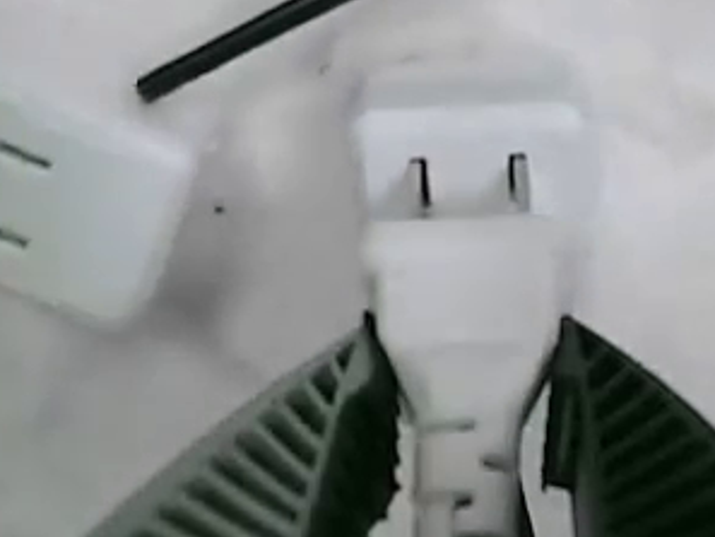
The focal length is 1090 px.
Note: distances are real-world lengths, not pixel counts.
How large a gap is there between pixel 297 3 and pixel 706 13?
0.046 meters

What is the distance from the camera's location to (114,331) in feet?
0.505

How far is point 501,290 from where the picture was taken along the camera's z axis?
121 millimetres

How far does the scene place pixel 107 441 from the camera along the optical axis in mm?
166

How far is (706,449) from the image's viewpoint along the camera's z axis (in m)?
0.105

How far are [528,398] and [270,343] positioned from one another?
4.6 cm

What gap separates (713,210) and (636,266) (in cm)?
1.3

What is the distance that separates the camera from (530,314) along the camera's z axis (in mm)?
121

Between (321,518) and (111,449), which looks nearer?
(321,518)

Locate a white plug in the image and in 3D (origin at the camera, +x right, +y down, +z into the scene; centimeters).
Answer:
(461, 273), at (1.1, 0.1, 12.1)

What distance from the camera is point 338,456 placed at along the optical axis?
0.354 ft

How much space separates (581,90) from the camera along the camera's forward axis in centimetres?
12.6

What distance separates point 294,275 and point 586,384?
0.046 metres

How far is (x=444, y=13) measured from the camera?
0.400 ft

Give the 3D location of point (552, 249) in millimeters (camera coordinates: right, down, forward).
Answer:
(22, -2, 121)

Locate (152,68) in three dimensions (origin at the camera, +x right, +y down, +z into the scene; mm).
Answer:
(-24, -24, 131)

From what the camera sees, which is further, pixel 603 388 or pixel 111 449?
pixel 111 449

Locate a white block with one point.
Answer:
(465, 104)
